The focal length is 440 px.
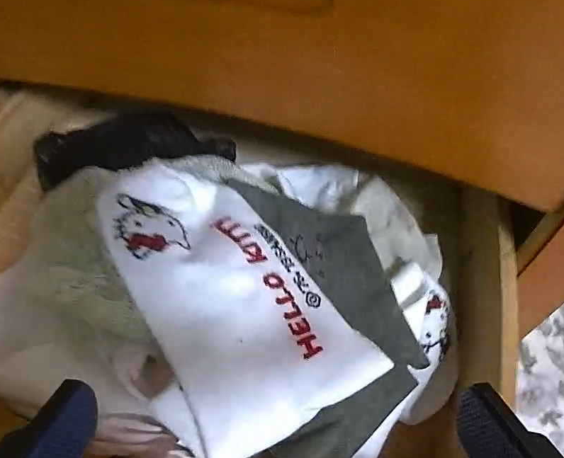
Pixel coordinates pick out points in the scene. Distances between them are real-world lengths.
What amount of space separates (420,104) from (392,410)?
14.9 cm

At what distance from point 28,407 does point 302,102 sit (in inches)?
7.48

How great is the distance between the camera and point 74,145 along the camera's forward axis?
274 millimetres

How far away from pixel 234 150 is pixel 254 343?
0.17 m

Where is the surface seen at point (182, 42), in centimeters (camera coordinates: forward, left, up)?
(19.1, 4.7, 9.0)

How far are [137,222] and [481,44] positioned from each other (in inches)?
6.50

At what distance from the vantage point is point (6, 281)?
227 millimetres

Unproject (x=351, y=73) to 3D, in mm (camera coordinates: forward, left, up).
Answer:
(182, -31, 69)

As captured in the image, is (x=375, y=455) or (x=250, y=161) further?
(x=250, y=161)

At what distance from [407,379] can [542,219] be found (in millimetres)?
120

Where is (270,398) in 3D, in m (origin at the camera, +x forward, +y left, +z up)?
(0.159, 0.004, -0.066)

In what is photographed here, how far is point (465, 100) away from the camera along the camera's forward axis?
17.5 cm

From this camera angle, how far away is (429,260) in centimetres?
25.8

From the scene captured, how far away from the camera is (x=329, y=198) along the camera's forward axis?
290 millimetres

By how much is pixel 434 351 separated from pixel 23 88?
1.116ft

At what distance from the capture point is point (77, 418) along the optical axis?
0.09 meters

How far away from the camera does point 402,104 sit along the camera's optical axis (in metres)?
0.19

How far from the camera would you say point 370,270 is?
0.21 metres

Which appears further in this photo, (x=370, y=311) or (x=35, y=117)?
(x=35, y=117)

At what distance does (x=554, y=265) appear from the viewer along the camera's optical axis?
220 millimetres
